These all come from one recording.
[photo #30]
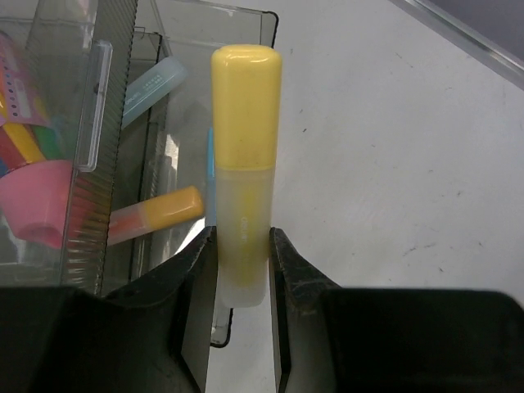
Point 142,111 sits 0.259 m from the camera.
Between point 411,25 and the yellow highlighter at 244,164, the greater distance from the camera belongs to point 411,25.
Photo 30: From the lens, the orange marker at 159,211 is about 0.234 m away.
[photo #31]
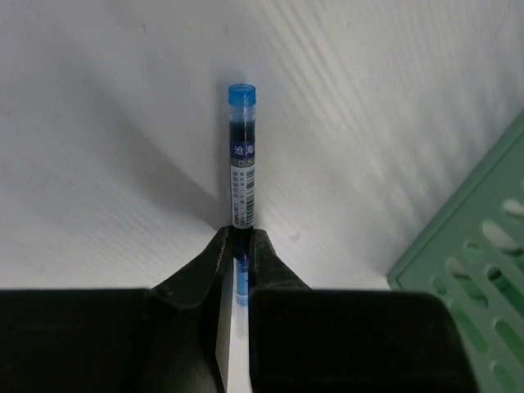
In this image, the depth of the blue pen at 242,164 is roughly 0.121 m.
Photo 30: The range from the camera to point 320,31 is 0.355 m.
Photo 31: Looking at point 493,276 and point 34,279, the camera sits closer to point 493,276.
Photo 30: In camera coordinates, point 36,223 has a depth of 0.158 m.
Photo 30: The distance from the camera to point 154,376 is 0.064 m.
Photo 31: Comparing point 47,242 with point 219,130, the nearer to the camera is point 219,130.
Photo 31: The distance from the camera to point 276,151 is 0.133 m.
